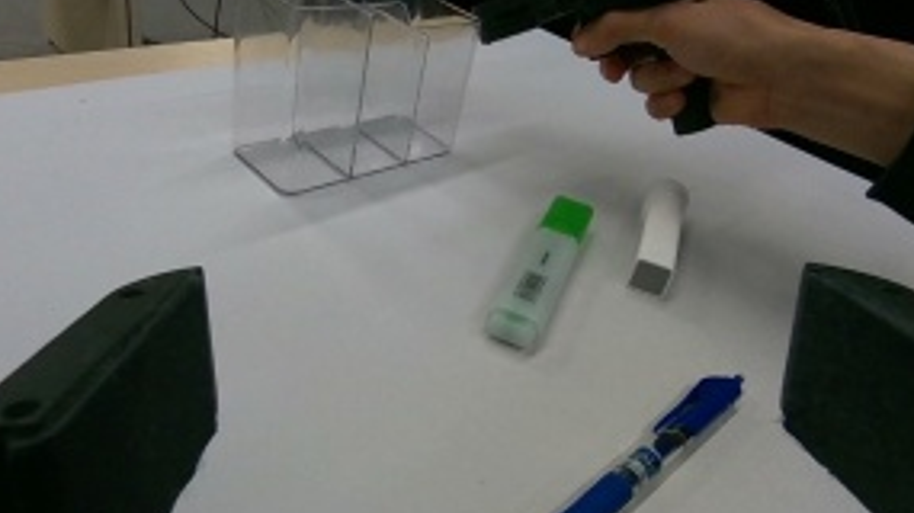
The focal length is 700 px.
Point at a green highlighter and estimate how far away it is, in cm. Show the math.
Location: (543, 267)
Opposite edges: (518, 260), (567, 284)
Apparent span = sqrt((567 - 518)^2 + (284 - 260)^2) = 55 px
Real span: about 2.5 cm
Depth = focal length * real span / apparent span = 700 * 2.5 / 55 = 31.8 cm
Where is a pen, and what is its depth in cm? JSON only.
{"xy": [716, 389], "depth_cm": 28.9}
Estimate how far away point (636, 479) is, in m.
0.24
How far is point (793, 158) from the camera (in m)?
0.55
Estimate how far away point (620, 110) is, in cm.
56.6
